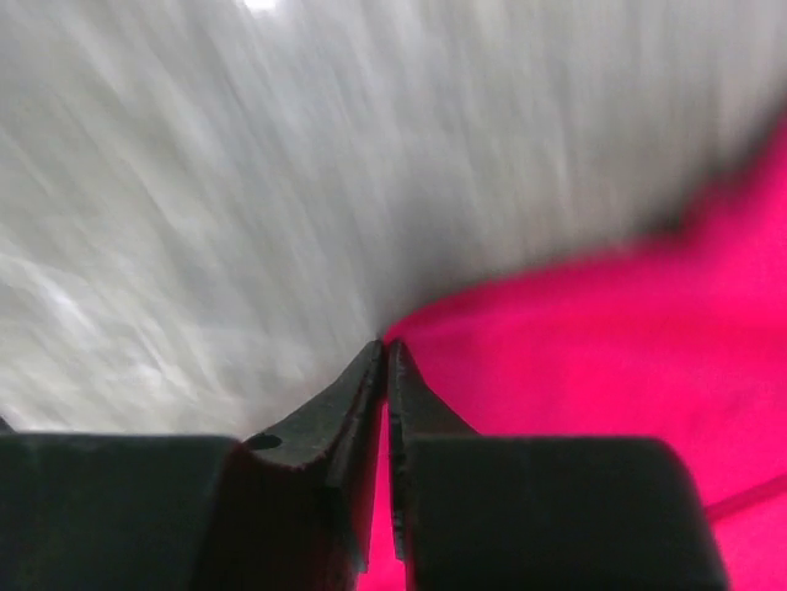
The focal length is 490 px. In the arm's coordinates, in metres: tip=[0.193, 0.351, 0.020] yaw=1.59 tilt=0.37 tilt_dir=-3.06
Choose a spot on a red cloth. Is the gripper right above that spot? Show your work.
Red cloth: at (657, 339)
Spot straight below the gripper: (387, 341)
Offset right in the image ≈ 0.082 m
Offset up in the image ≈ 0.006 m
Image right, in the arm's axes = (cos(yaw), sin(yaw)) = (cos(1.59), sin(1.59)) = (-0.019, 1.000)
Image up, in the arm's axes = (-sin(yaw), cos(yaw)) = (-1.000, -0.019)
Move = offset right × image right + offset up × image up = 0.082 × (-0.019, 1.000) + 0.006 × (-1.000, -0.019) = (-0.008, 0.082) m
New position = tip + move = (0.193, 0.351) + (-0.008, 0.082) = (0.185, 0.433) m
Length of the move = √((-0.008)² + 0.082²) = 0.082 m
Lined up (within 0.02 m)? 0.082 ≥ 0.02, so no
